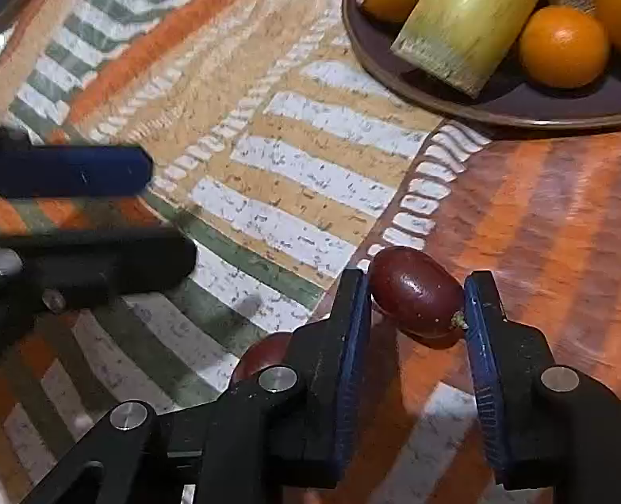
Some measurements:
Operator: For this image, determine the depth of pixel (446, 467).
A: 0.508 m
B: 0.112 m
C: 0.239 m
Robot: B
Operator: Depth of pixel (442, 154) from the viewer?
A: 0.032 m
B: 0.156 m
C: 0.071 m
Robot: B
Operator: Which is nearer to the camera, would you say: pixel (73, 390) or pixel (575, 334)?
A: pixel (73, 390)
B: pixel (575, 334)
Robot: B
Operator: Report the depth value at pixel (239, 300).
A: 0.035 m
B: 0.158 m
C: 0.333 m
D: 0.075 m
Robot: B
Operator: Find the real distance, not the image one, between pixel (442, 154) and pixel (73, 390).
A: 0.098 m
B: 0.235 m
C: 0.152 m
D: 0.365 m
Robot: C
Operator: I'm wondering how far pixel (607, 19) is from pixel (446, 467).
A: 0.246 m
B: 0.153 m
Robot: B
